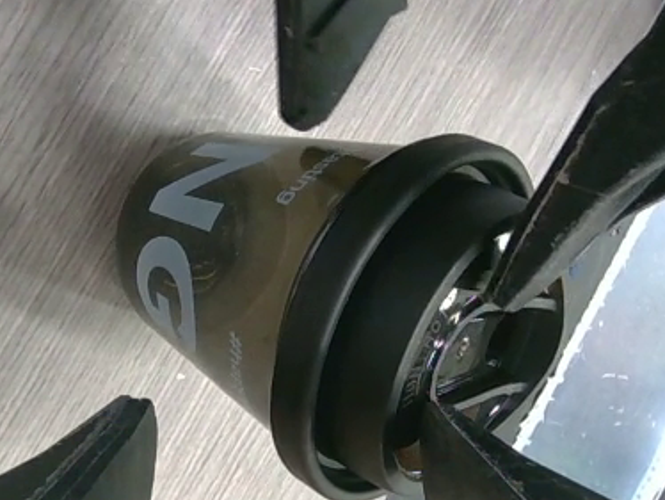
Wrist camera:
forward reach from fingertips to the cup at [219, 262] ... 1.2 inches.
the cup at [219, 262] offset from gripper (L/R) ... Left: 0.6 inches.
